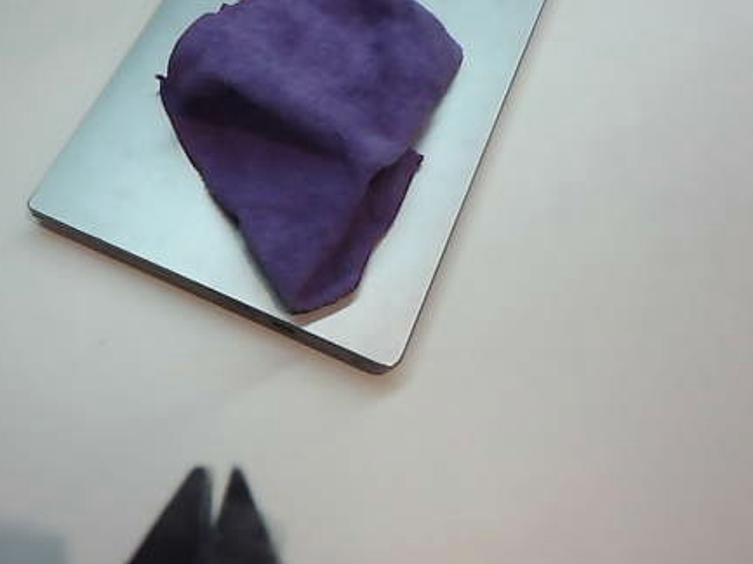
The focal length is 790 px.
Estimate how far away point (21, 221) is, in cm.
46.5
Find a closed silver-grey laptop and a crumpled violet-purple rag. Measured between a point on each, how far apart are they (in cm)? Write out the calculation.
Closed silver-grey laptop: pixel (508, 61), depth ≈ 49.8 cm
Crumpled violet-purple rag: pixel (312, 112), depth ≈ 40.7 cm
Difference across the image ≈ 13.2 cm
Depth difference = 49.8 - 40.7 = 9.1 cm
Distance = √(difference across the image² + depth difference²) = √(13.2² + 9.1²) = 16.0 cm
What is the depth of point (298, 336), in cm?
43.9
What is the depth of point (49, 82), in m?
0.508
